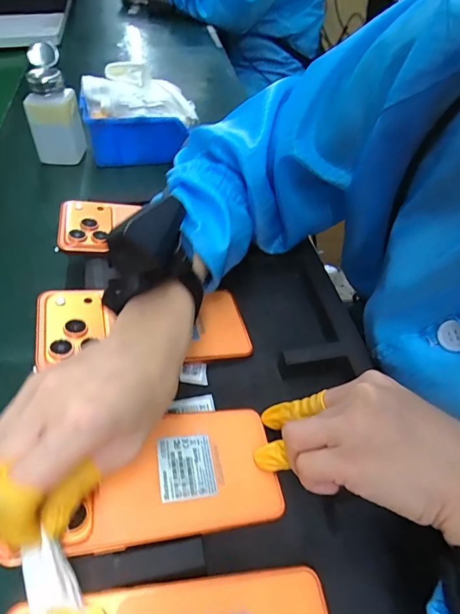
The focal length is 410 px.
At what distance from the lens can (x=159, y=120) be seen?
0.505m

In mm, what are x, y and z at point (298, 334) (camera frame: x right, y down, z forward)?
(59, 23, 355)

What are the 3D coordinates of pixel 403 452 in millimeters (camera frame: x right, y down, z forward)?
(88, 73, 207)

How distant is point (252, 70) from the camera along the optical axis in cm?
106.8

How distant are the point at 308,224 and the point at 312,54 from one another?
0.940m

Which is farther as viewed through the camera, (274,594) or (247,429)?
(247,429)

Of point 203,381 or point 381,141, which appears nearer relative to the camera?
point 381,141

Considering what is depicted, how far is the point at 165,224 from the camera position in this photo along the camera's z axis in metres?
0.265

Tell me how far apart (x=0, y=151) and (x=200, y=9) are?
626mm

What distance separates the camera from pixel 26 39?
31.08 inches

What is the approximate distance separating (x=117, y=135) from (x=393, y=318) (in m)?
0.399

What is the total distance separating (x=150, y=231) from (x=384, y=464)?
0.608 ft

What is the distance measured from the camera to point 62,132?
51.2 cm

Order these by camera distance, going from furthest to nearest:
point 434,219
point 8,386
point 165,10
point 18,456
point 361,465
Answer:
point 165,10, point 8,386, point 434,219, point 361,465, point 18,456

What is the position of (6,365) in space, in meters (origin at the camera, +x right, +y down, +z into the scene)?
(-0.183, 0.048, 0.335)

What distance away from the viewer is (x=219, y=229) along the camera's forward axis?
12.09 inches

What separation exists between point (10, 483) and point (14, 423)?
0.028 m

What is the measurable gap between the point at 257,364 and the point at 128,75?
0.388 metres

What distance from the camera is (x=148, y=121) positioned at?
502mm

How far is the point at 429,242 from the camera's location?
0.269m

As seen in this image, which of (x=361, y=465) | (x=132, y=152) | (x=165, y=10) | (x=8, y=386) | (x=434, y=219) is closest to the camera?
(x=361, y=465)

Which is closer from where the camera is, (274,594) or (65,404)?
(65,404)

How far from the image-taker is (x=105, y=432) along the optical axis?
206 millimetres
